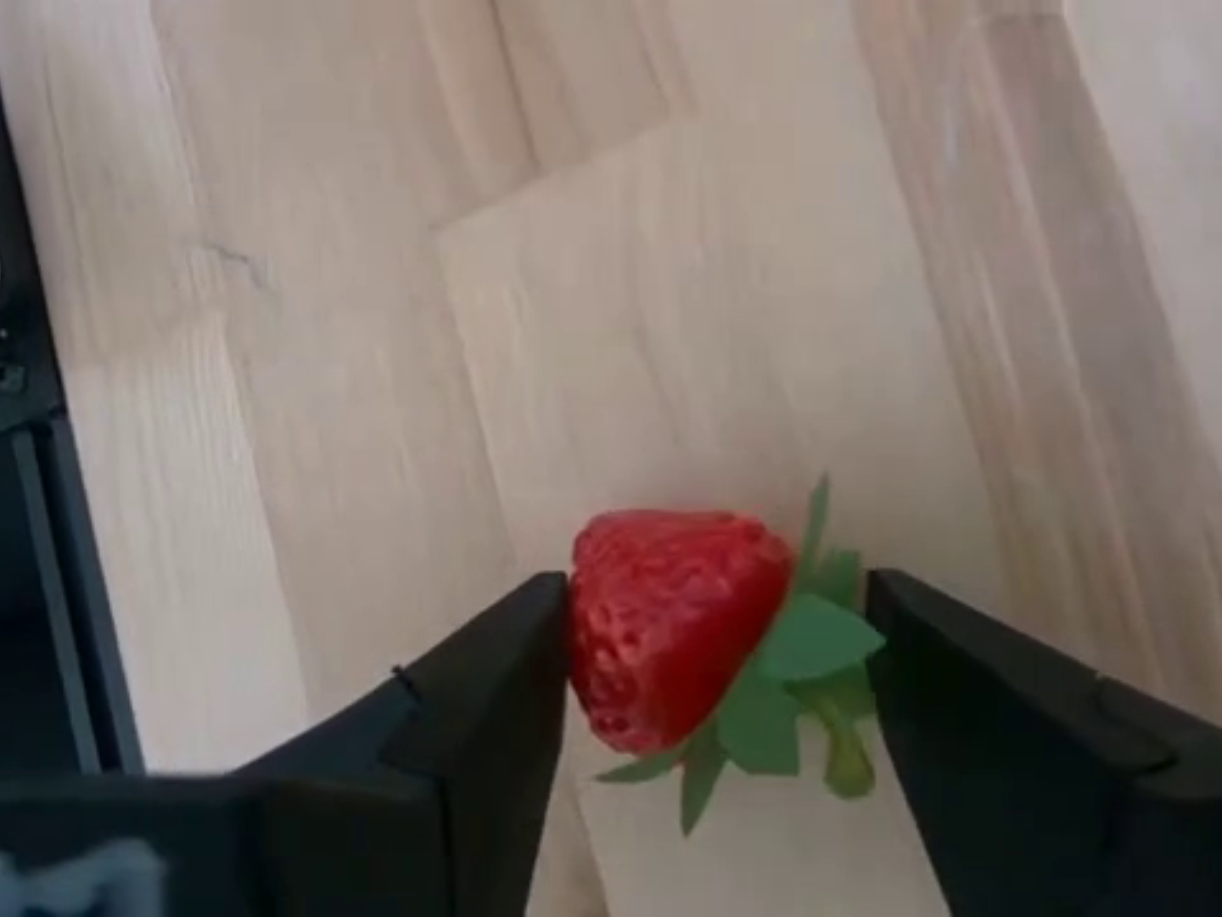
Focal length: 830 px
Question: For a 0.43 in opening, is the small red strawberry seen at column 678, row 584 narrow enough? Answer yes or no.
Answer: No.

